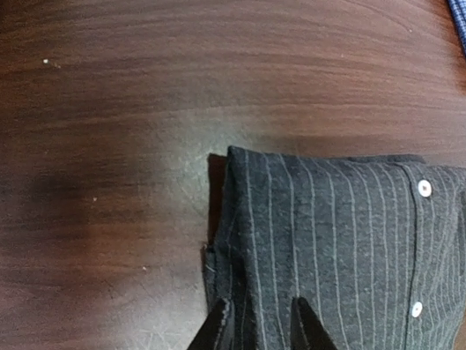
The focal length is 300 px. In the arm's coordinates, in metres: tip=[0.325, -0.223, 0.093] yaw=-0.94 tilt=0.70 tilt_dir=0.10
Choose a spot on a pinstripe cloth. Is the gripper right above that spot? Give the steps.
Pinstripe cloth: pixel (343, 234)
Spot straight below the gripper: (209, 266)
Gap right in the image ≈ 0.066 m
Gap up in the image ≈ 0.021 m
Image right, in the arm's axes = (cos(yaw), sin(yaw)) = (cos(-0.94), sin(-0.94)) = (0.590, -0.808)
Image up, in the arm's axes = (-sin(yaw), cos(yaw)) = (0.808, 0.590)
Move = gap right · image right + gap up · image up = 0.066 · (0.590, -0.808) + 0.021 · (0.808, 0.590) = (0.056, -0.041) m
New position = tip + move = (0.325, -0.223) + (0.056, -0.041) = (0.381, -0.264) m
Length of the move = √(0.056² + (-0.041)²) = 0.069 m
Lined up (within 0.02 m)? 0.069 ≥ 0.02, so no
